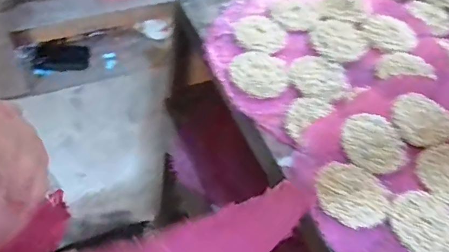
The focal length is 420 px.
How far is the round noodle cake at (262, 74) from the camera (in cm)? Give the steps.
Edge pixels: (228, 74), (288, 74)
Actual size ~ 8.0 cm
Size in the image = 288 - 228 = 60 px
Depth = focal length * actual size / size in the image = 420 * 8.0 / 60 = 56.0 cm
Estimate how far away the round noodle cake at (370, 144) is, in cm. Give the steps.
Edge pixels: (341, 144), (406, 144)
Actual size ~ 8.0 cm
Size in the image = 406 - 341 = 65 px
Depth = focal length * actual size / size in the image = 420 * 8.0 / 65 = 51.7 cm
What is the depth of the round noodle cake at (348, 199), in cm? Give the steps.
Edge pixels: (316, 195), (390, 195)
Actual size ~ 8.3 cm
Size in the image = 390 - 316 = 74 px
Depth = focal length * actual size / size in the image = 420 * 8.3 / 74 = 47.1 cm
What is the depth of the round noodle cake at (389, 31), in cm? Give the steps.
Edge pixels: (362, 24), (416, 45)
Actual size ~ 8.8 cm
Size in the image = sqrt((416 - 362)**2 + (45 - 24)**2) = 58 px
Depth = focal length * actual size / size in the image = 420 * 8.8 / 58 = 63.7 cm
